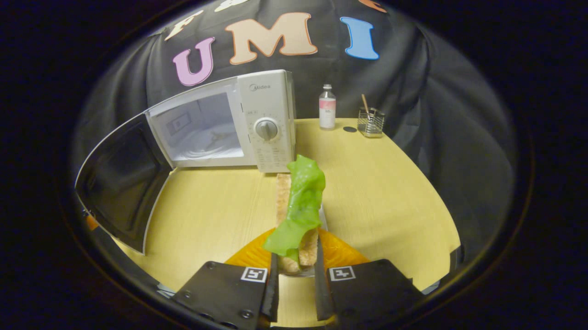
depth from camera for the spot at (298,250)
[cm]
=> ~9.6 centimetres
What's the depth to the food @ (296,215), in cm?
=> ~10.7 centimetres
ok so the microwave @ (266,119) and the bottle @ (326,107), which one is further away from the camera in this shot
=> the bottle
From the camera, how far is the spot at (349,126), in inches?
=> ~22.9 inches
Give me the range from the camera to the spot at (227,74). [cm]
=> ~48.9 centimetres
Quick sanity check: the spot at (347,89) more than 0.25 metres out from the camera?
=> yes
